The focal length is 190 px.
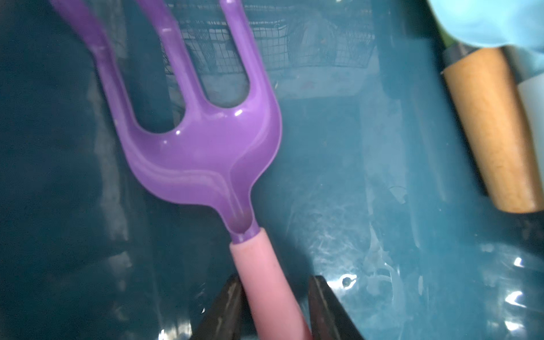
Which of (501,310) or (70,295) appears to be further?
(501,310)

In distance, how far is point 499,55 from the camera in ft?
0.305

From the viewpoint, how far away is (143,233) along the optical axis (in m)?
0.085

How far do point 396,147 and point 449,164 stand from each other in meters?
0.034

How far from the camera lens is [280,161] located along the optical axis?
3.83 inches

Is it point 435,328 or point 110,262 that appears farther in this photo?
point 435,328

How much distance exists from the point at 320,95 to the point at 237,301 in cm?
9.8

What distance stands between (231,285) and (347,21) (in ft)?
0.437

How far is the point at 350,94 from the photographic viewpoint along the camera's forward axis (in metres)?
0.102

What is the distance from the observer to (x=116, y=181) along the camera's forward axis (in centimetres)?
8.2

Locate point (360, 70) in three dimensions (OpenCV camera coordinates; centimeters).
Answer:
(4.7, -4.9, 10.3)

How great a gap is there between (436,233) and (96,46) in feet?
0.597

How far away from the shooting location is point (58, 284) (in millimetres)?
81

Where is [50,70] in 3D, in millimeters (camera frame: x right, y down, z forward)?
(-84, -35, 74)

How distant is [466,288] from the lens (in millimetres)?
109

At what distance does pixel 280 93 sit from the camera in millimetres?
97

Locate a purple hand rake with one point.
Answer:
(205, 152)

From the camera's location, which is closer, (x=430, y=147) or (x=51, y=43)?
(x=51, y=43)
